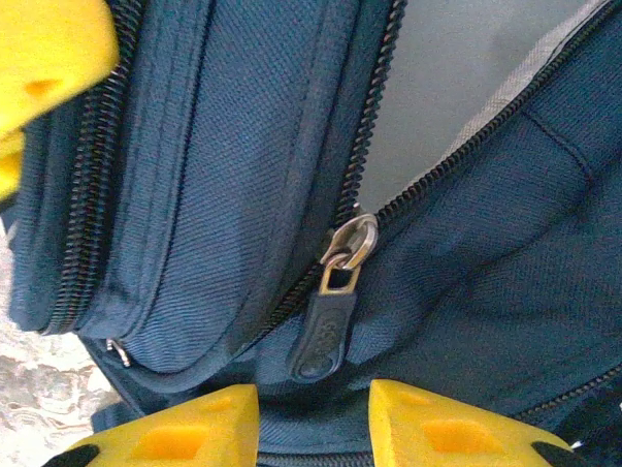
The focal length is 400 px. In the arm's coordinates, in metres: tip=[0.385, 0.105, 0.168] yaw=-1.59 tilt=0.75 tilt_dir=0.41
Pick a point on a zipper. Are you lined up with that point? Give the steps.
Zipper: pixel (103, 119)
Going straight down, the gripper lands at: (409, 364)
Offset right in the image ≈ -0.029 m
Offset up in the image ≈ 0.058 m
Image right, in the arm's axes = (cos(yaw), sin(yaw)) = (cos(-1.59), sin(-1.59)) = (-0.019, -1.000)
Image up, in the arm's axes = (-sin(yaw), cos(yaw)) = (1.000, -0.019)
Move = offset right · image right + offset up · image up = -0.029 · (-0.019, -1.000) + 0.058 · (1.000, -0.019) = (0.059, 0.028) m
Target = tip + move = (0.385, 0.105) + (0.059, 0.028) = (0.444, 0.133) m
Distance to move = √(0.059² + 0.028²) = 0.065 m
Lined up (within 0.02 m)? 0.065 ≥ 0.02, so no
